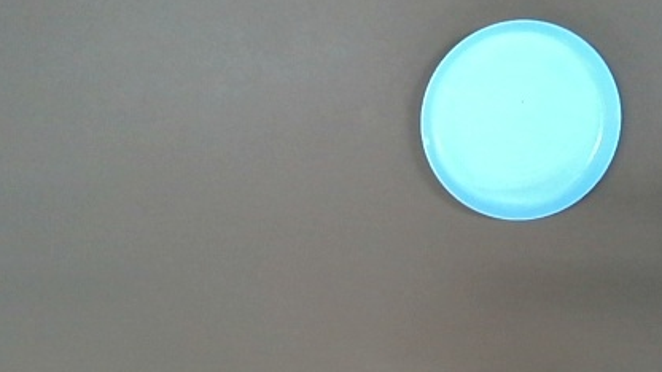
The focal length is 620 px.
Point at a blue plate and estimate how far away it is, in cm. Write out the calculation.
Pixel: (522, 99)
Edges: (449, 191), (592, 49)
Apparent size = √((592 - 449)² + (191 - 49)²) = 202 px
True size ≈ 18.6 cm
Depth = focal length · true size / apparent size = 620 · 18.6 / 202 = 57.1 cm
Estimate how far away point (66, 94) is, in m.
0.619
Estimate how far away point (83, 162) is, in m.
0.631
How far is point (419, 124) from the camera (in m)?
0.602
